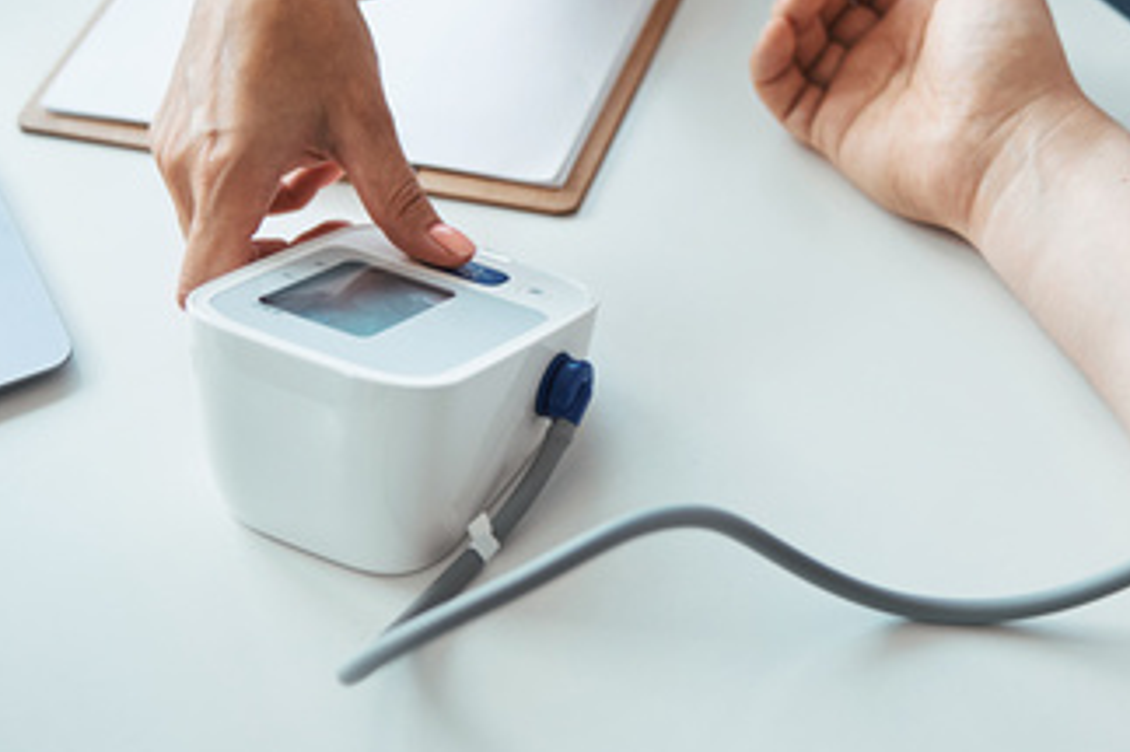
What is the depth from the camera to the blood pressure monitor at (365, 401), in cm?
61.3
